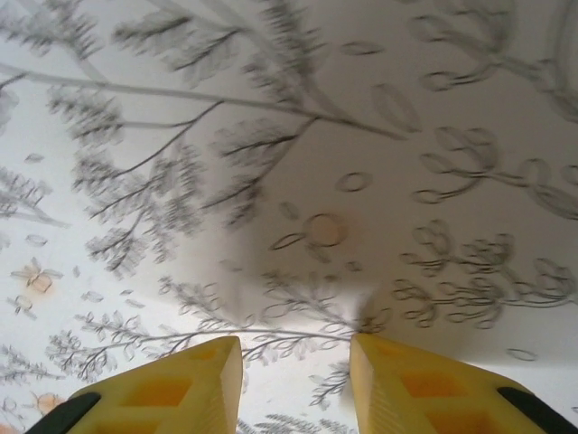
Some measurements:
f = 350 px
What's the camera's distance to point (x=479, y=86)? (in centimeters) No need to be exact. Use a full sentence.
Point (x=479, y=86) appears at a camera distance of 6 cm.
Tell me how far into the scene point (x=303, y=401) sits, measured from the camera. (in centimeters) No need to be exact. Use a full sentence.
Relative to the camera, point (x=303, y=401) sits at a depth of 11 cm.
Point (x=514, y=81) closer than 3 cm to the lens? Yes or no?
No.
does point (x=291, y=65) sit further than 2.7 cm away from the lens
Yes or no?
Yes.
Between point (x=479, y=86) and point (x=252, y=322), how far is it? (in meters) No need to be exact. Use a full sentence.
The straight-line distance between point (x=252, y=322) and point (x=479, y=86) is 0.08 m.
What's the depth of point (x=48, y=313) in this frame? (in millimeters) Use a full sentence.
Measured from the camera, point (x=48, y=313) is 119 mm away.
